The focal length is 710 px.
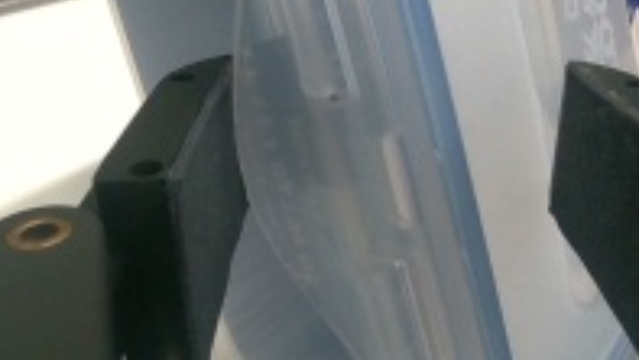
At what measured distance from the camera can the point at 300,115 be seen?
0.353 ft

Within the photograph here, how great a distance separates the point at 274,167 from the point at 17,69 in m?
0.383

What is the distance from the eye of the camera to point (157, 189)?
0.077 metres

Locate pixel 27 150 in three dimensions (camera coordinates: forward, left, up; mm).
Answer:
(411, 167, 17)

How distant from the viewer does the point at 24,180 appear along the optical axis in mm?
397

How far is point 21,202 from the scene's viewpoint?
38.6cm

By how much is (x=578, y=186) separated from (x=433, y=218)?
0.021 metres

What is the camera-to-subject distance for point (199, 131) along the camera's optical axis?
0.285 ft

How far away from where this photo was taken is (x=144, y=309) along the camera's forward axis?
82 mm

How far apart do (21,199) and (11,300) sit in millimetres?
352

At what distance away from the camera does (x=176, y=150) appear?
82 millimetres

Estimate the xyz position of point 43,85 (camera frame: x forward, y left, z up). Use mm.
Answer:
(447, 173, 60)

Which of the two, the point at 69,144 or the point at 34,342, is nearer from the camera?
the point at 34,342

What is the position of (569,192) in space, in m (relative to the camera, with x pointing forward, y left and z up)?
(0.102, -0.037, -0.002)

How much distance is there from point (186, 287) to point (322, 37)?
4.0 cm

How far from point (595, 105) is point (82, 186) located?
360 mm

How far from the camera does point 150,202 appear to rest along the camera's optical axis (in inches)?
3.05

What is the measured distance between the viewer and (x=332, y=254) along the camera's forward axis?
11.9cm

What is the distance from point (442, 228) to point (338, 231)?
20 mm
